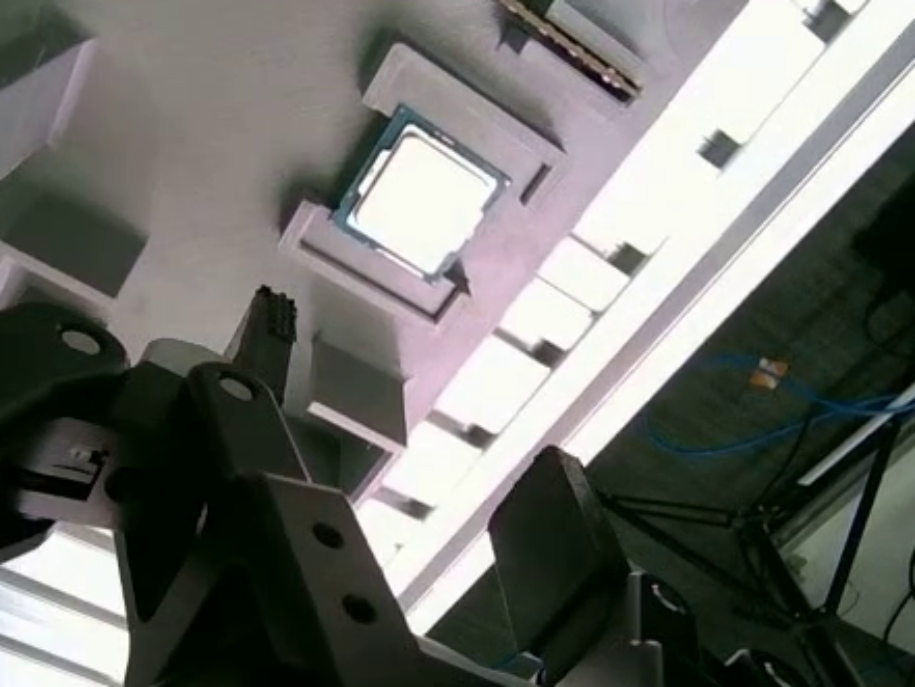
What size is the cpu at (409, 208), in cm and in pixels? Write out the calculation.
Actual span: about 3.5 cm
Endpoints: (381, 250), (453, 144)
Apparent span = sqrt((453 - 381)^2 + (250 - 144)^2) = 128 px
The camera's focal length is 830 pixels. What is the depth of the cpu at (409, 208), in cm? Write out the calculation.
Distance = focal length * actual span / apparent span = 830 * 3.5 / 128 = 22.7 cm
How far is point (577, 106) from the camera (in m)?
0.227
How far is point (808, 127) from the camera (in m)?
0.238
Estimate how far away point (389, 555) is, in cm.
33.6
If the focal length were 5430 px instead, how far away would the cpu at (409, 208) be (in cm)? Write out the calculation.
Distance = focal length * actual span / apparent span = 5430 * 3.5 / 128 = 148.5 cm
